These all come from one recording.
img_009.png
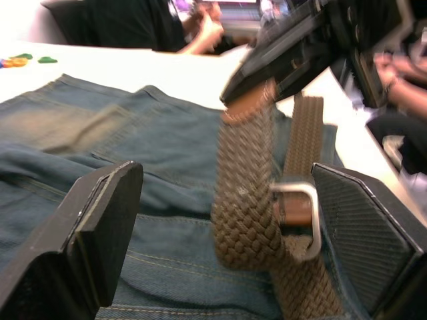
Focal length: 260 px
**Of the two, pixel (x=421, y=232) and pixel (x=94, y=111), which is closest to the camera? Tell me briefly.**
That would be pixel (x=421, y=232).

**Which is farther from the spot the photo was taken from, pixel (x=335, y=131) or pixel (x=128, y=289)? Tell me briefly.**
Pixel (x=335, y=131) is more distant.

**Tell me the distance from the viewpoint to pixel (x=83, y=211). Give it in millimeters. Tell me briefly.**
Maybe 64 millimetres.

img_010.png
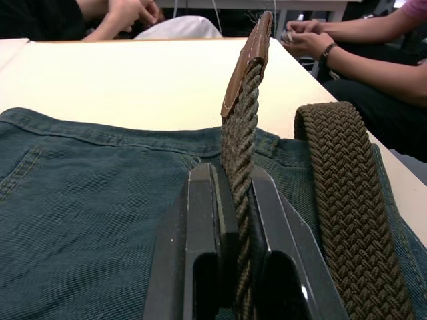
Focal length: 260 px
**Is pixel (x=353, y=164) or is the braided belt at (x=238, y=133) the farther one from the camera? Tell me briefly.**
Farther: pixel (x=353, y=164)

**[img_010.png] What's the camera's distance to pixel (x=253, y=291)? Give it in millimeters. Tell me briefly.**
Roughly 61 millimetres.

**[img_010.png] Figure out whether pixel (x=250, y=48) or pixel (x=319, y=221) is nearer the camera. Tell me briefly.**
Pretty sure it's pixel (x=250, y=48).

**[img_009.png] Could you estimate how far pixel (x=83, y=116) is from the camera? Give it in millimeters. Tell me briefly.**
About 367 millimetres.

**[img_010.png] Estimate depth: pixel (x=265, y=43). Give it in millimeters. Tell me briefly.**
Depth: 81 millimetres.

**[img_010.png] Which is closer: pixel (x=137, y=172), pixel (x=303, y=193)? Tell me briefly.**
Pixel (x=303, y=193) is closer.

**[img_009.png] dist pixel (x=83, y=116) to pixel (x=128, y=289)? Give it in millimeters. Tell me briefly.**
roughly 275 millimetres

